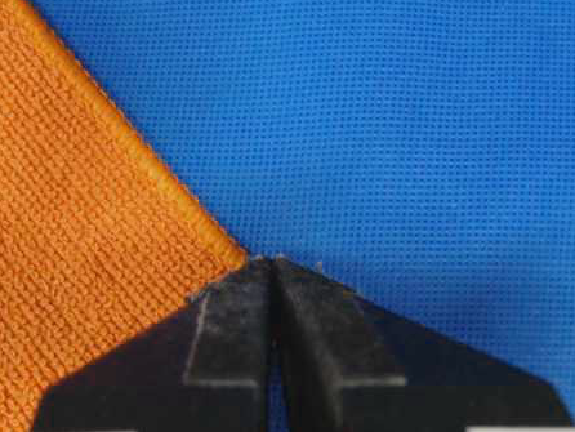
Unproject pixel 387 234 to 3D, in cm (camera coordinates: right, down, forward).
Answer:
(1.8, 0.3, 15.4)

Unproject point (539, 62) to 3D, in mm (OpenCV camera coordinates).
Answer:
(48, -29, 164)

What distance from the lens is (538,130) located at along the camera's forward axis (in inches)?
6.31

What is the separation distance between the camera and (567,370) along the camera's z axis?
15.0 centimetres

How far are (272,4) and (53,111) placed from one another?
4.7 cm

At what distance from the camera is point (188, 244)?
0.547 feet

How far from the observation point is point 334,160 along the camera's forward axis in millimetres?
157

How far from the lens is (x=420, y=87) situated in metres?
0.161

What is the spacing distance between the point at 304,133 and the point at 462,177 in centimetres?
3.0

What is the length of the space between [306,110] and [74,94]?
0.045 m

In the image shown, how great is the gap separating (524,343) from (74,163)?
93 millimetres

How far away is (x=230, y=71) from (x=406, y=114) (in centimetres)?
3.4

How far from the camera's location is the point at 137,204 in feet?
0.550

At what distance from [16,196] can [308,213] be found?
2.36 inches

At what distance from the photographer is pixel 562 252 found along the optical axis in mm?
155

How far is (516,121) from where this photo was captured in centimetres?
16.0

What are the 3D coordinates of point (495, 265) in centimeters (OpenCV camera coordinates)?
(3.8, 0.9, 15.4)

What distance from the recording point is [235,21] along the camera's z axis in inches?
6.42
